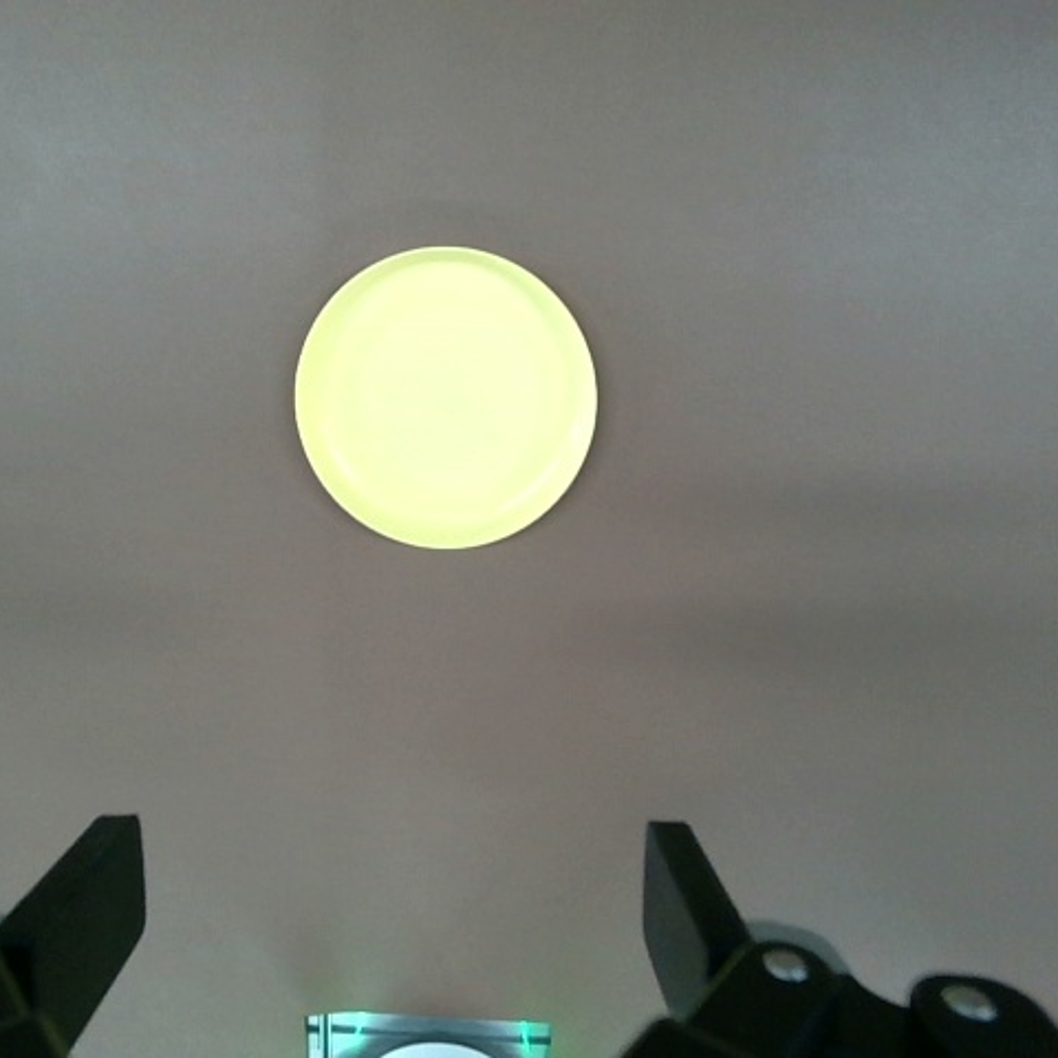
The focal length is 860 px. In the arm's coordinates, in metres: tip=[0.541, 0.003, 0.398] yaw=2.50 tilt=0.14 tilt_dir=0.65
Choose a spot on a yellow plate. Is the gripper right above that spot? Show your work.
Yellow plate: at (446, 380)
Spot straight below the gripper: (460, 471)
Gap right in the image ~ -0.008 m
Gap up in the image ~ 0.058 m
Image right, in the arm's axes = (cos(yaw), sin(yaw)) = (cos(2.50), sin(2.50)) = (-0.801, 0.598)
Image up, in the arm's axes = (-sin(yaw), cos(yaw)) = (-0.598, -0.801)
Move = gap right * image right + gap up * image up = -0.008 * (-0.801, 0.598) + 0.058 * (-0.598, -0.801) = (-0.028, -0.051) m
New position = tip + move = (0.541, 0.003) + (-0.028, -0.051) = (0.513, -0.048) m
Distance to move = sqrt((-0.028)**2 + (-0.051)**2) = 0.058 m
Lined up (within 0.02 m)? 0.058 >= 0.02, so no
